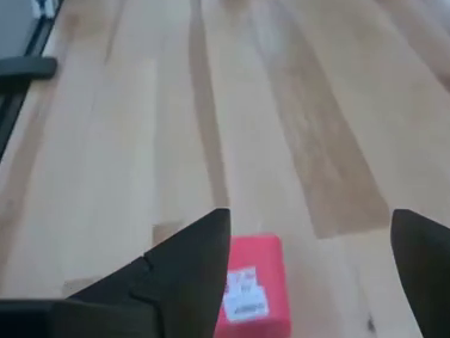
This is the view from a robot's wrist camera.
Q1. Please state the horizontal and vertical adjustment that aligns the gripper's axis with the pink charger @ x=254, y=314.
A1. Move the gripper 1.8 cm left and 5.4 cm down.

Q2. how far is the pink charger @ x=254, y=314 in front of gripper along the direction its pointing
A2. The pink charger @ x=254, y=314: 2.2 cm.

